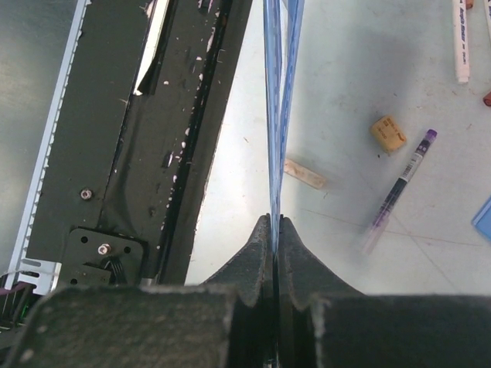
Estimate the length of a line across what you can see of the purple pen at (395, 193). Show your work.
True span ≈ 13.7 cm
Opposite edges: (364, 250), (431, 129)
Span in pixels = sqrt((431 - 364)^2 + (250 - 129)^2) = 138 px
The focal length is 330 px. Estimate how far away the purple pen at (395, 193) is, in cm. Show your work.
Distance = focal length * true span / span in pixels = 330 * 13.7 / 138 = 32.8 cm
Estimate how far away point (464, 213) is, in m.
0.340
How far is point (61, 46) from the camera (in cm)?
30.7
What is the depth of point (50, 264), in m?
0.309
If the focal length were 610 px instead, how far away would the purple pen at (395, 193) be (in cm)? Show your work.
Distance = focal length * true span / span in pixels = 610 * 13.7 / 138 = 60.6 cm
